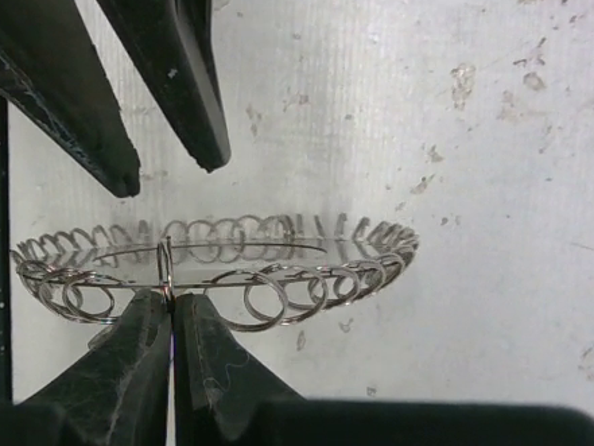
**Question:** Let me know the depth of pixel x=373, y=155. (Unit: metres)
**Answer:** 0.299 m

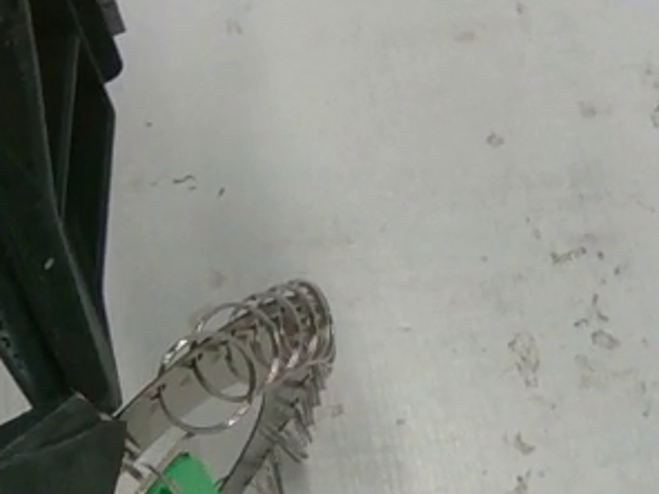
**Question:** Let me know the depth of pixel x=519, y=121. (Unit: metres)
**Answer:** 0.419 m

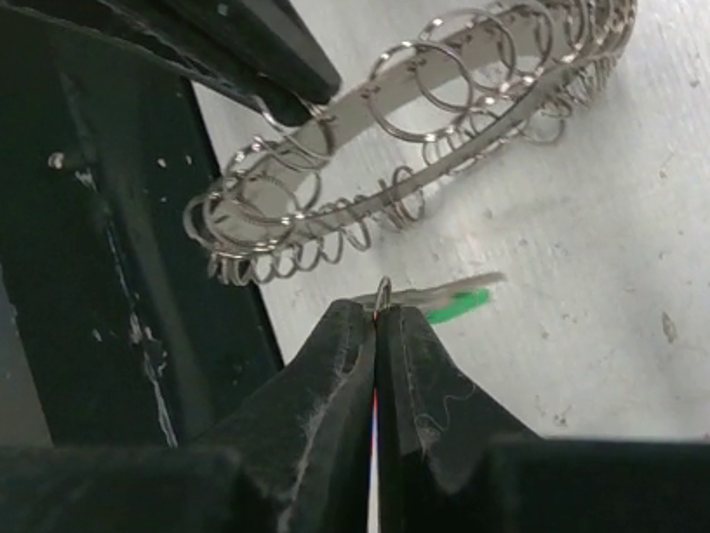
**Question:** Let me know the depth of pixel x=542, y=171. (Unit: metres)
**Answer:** 0.287 m

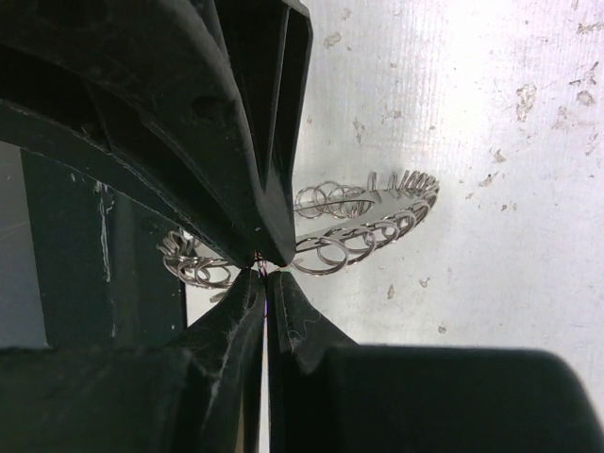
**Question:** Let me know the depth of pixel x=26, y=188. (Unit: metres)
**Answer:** 0.319 m

